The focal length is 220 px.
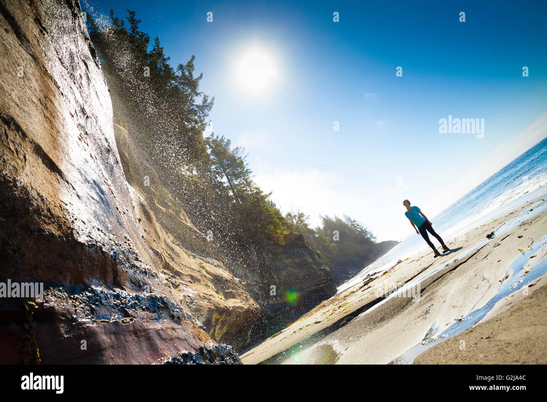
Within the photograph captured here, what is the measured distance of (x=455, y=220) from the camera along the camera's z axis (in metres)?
26.4

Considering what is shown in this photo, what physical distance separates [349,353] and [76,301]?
12.8 ft

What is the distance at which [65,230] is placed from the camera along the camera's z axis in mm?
2525

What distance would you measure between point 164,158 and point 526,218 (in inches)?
762

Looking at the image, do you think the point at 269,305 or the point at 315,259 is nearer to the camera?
the point at 269,305

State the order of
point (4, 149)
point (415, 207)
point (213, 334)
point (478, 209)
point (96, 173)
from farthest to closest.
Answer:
point (478, 209), point (213, 334), point (415, 207), point (96, 173), point (4, 149)

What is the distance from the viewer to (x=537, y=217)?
436 cm

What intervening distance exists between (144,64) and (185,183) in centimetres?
911

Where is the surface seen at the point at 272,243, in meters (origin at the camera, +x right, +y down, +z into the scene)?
(-0.10, 4.19, 21.86)

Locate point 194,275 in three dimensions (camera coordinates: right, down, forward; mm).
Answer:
(-3198, 3010, 8938)

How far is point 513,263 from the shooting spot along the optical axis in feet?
10.5

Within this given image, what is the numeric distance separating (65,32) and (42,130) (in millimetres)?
3312

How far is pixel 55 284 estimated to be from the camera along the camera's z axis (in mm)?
2203

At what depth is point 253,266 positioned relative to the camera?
1805 centimetres

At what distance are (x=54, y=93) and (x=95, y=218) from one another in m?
2.20

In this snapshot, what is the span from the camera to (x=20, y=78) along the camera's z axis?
9.09 ft

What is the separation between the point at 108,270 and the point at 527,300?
4.69m

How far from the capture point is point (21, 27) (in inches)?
118

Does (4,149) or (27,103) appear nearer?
(4,149)

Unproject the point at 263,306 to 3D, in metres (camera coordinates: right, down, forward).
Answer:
(-0.65, 6.95, 14.55)

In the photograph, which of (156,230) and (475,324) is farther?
(156,230)

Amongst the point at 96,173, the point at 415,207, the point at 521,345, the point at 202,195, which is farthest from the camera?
the point at 202,195

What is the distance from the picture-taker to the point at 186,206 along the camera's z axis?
17906mm
